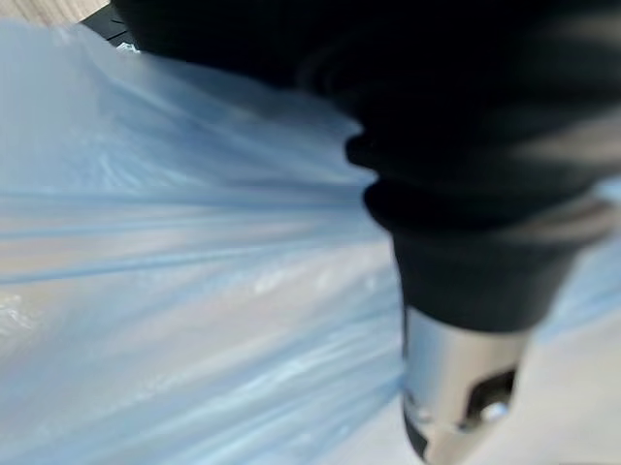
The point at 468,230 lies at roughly 8 cm from the camera.
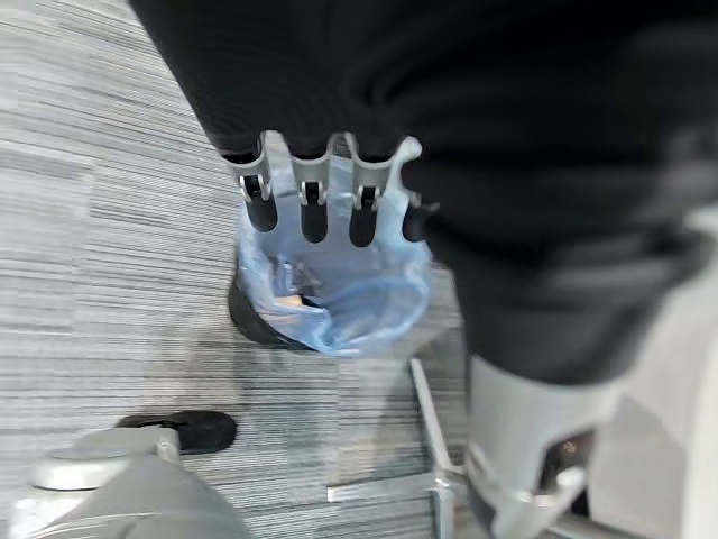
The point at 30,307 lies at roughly 49 cm from the camera.
